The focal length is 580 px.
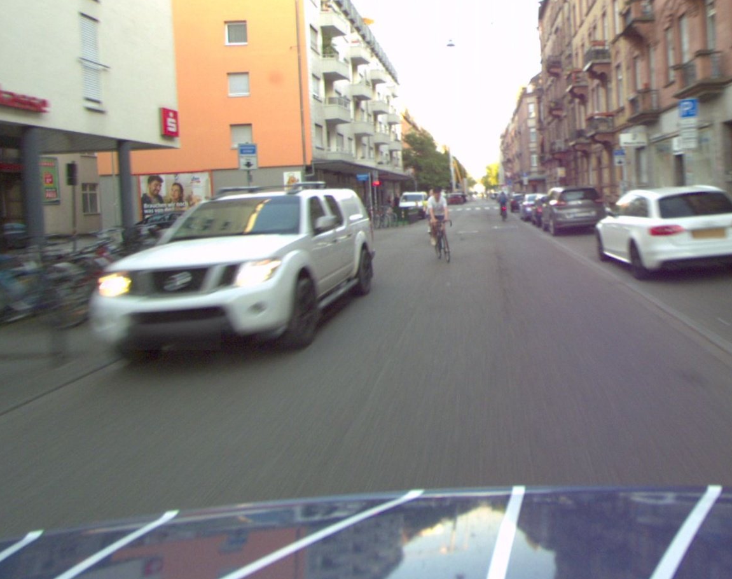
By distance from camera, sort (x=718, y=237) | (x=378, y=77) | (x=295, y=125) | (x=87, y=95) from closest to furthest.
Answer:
(x=718, y=237) < (x=87, y=95) < (x=295, y=125) < (x=378, y=77)

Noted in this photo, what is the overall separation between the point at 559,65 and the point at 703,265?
39.9 meters

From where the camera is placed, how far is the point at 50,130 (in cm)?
1449

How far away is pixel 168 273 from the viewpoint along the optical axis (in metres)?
6.17

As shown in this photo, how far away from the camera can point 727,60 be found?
1312cm

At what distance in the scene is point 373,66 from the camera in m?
49.1

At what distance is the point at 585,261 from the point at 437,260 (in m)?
3.89

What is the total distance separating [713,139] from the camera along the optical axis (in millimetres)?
14517

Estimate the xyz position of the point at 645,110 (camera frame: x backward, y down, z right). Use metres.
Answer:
(-19.26, -6.57, 10.36)

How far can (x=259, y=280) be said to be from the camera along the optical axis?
6.14 meters

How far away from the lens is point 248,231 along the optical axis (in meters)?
8.51

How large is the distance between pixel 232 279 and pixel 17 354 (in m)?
3.71

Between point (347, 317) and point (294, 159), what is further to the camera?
point (294, 159)

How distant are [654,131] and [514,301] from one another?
52.3ft

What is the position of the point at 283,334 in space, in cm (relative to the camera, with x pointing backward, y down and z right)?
(-611, 40, -70)

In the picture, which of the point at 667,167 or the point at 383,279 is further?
the point at 667,167

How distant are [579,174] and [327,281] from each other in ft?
122

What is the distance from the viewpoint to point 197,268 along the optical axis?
6.22 metres

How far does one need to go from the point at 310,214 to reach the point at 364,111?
39584mm

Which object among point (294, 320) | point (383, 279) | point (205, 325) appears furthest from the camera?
point (383, 279)

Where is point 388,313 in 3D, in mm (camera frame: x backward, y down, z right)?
(-8698, 328, 403)

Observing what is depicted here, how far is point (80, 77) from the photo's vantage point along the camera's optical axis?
1540cm
